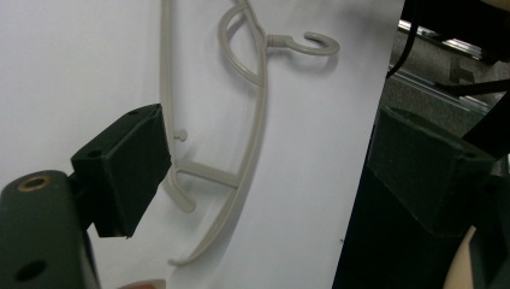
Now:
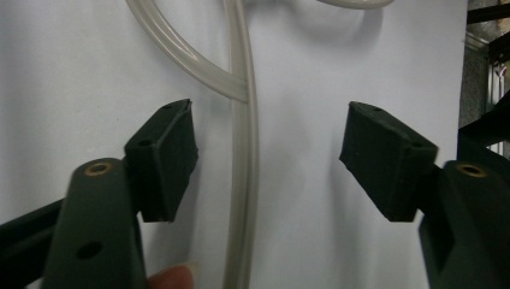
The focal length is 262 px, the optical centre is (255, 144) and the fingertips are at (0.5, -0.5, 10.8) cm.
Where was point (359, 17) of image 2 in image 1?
[325, 59]
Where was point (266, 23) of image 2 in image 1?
[276, 62]
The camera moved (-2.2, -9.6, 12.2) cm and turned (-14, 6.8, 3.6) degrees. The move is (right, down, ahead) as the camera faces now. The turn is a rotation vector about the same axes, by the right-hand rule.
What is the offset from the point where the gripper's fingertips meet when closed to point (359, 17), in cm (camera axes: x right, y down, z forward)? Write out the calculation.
Same point in image 1: (325, 59)
Lens distortion: small
Without the rotation = (325, 59) rotated by (14, -6.8, -3.6) degrees = (291, -20)
Shift in x = 291 - 359 = -68 px
Pixels from centre = 291 - 255 = 36 px
Depth = (focal length * move right - pixels from centre * move ahead) / shift = (262 * (-2.2) - 36 * 12.2) / (-68) = (-576.4 - 439.2) / (-68) = -1015.6 / (-68) = 14.9 cm
Right of the camera = (x - centre x) * depth / focal length = (359 - 255) * 14.9 / 262 = 5.9 cm
Down from the camera = (y - centre y) * depth / focal length = (17 - 144) * 14.9 / 262 = -7.2 cm
From the fingertips = (right, down, depth) - fingertips = (5.9, -7.2, 14.9) - (0.5, -0.5, 10.8) = (5.4, -6.7, 4.1) cm
Between the fingers? no
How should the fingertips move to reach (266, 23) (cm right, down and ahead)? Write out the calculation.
Same point in image 1: (276, 62)
Lens distortion: small
Without the rotation = (276, 62) rotated by (14, -6.8, -3.6) degrees = (237, -16)
Shift in y = -16 - 23 = -39 px
Pixels from centre = -16 - 144 = -160 px
Depth = (focal length * move down - pixels from centre * move ahead) / shift = (262 * (-9.6) - (-160) * 12.2) / (-39) = (-2515.2 - (-1952)) / (-39) = -563.2 / (-39) = 14.4 cm
Right of the camera = (x - centre x) * depth / focal length = (266 - 255) * 14.4 / 262 = 0.6 cm
Down from the camera = (y - centre y) * depth / focal length = (23 - 144) * 14.4 / 262 = -6.7 cm
From the fingertips = (right, down, depth) - fingertips = (0.6, -6.7, 14.4) - (0.5, -0.5, 10.8) = (0.1, -6.2, 3.6) cm
Between the fingers? no
